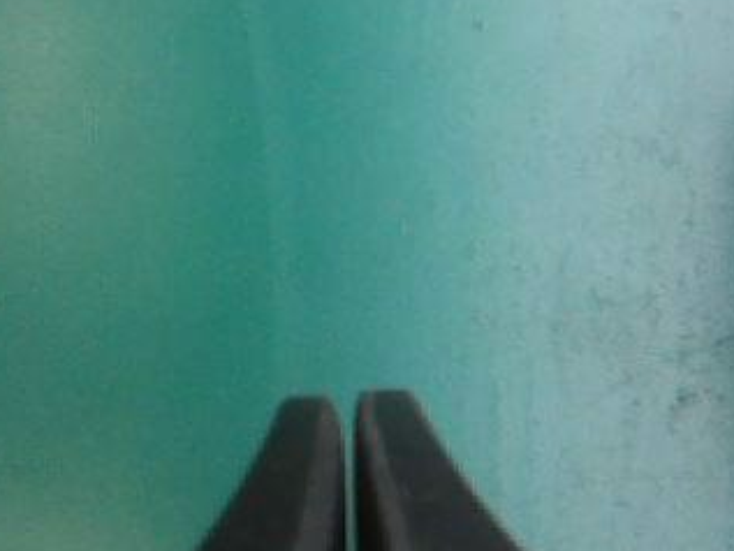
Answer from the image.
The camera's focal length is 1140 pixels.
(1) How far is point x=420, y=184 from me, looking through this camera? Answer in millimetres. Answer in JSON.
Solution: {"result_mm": 385}
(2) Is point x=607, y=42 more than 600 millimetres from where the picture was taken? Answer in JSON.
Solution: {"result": false}
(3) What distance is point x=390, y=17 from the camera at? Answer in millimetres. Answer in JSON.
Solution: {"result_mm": 403}
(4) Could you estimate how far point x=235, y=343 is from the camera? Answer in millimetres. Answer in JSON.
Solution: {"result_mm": 373}
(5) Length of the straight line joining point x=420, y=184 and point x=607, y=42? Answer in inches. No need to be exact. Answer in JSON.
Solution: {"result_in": 3}
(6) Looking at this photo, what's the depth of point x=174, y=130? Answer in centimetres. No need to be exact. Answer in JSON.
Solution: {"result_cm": 39}
